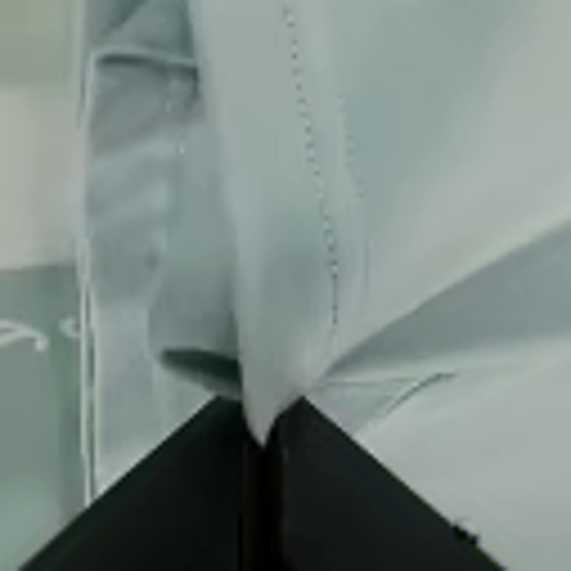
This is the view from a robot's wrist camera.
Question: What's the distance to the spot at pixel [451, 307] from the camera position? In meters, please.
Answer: It's 0.267 m away.

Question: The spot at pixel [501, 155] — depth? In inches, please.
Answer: Around 9.7 in.

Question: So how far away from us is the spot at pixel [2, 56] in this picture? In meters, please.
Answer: Roughly 0.195 m from the viewpoint.

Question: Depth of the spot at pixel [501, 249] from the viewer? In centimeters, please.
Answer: Depth: 26.3 cm.

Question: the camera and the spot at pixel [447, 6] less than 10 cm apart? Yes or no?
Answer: No

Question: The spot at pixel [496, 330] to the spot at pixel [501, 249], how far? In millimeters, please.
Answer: Approximately 22 mm.

